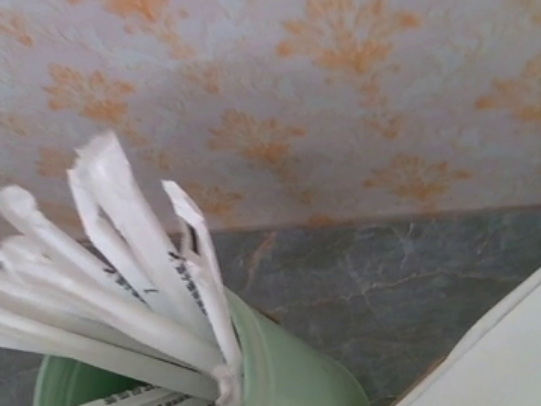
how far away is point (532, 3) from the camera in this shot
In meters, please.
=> 0.228
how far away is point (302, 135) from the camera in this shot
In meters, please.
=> 0.324
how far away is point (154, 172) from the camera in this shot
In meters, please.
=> 0.382
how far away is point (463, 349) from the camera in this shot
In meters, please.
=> 0.283
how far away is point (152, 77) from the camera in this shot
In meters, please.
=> 0.291
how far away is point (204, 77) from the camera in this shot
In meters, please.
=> 0.287
